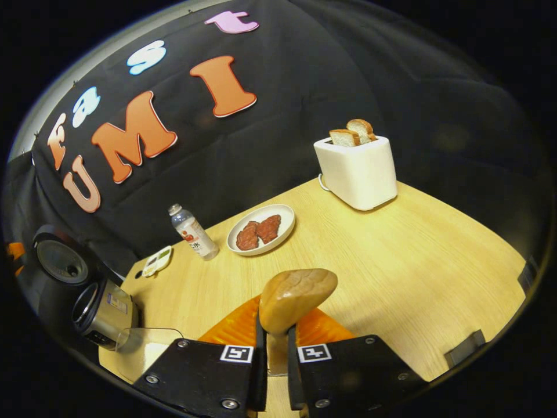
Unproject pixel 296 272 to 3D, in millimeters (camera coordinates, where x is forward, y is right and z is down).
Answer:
(95, 10, 39)

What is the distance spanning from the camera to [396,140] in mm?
606

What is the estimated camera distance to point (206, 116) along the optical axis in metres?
0.539

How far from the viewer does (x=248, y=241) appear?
465 mm

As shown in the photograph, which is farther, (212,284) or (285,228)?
(285,228)

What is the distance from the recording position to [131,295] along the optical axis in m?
0.463

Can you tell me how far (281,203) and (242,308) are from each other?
527 mm

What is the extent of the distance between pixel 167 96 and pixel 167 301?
2.492 ft

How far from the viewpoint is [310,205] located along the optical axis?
533mm

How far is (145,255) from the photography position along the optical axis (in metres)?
0.773

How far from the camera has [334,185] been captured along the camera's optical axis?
0.467 meters

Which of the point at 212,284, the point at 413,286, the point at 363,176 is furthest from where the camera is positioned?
the point at 212,284

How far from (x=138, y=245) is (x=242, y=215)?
61.3 centimetres

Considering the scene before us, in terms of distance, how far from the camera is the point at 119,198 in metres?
0.602

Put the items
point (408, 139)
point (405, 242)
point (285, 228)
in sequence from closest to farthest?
point (405, 242), point (285, 228), point (408, 139)

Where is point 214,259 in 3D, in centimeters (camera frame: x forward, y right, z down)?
(48.4, -17.8, 16.0)

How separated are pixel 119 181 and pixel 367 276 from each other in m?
0.910

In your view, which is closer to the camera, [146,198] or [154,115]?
[154,115]

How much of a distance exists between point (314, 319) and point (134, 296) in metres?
0.703

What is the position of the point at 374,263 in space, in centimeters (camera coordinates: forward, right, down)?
(26.5, 15.9, 10.1)

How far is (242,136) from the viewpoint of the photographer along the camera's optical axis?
1.954 ft

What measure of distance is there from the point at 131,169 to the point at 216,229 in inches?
18.31

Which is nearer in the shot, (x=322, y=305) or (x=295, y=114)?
(x=322, y=305)
